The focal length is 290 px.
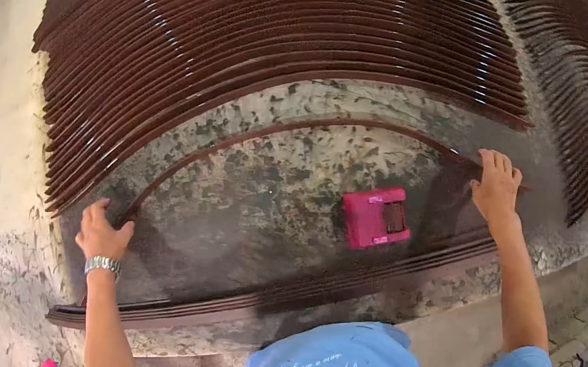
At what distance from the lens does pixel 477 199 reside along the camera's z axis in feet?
1.50

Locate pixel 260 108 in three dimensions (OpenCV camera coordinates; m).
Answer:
(-0.061, -0.144, 0.540)

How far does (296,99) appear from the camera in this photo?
54.4cm

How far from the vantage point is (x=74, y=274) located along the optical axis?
1.685ft

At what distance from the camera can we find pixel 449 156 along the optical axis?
0.55 meters

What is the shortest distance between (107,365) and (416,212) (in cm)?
57.9

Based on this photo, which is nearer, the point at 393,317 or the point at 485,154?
the point at 485,154

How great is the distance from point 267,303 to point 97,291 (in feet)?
1.01

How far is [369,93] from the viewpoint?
53.9 centimetres

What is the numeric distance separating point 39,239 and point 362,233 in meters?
0.75

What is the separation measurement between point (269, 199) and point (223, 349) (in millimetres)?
314

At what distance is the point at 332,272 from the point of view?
52.1cm

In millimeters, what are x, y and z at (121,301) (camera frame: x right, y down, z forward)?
(-356, 235, 492)

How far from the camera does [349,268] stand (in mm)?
524

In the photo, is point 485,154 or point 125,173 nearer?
point 485,154

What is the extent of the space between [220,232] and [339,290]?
9.80 inches

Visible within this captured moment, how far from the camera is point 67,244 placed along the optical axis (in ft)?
1.68

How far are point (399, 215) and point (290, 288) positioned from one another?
0.24m

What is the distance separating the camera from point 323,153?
1.769ft

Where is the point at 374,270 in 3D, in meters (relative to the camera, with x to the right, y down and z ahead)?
(0.157, 0.162, 0.526)
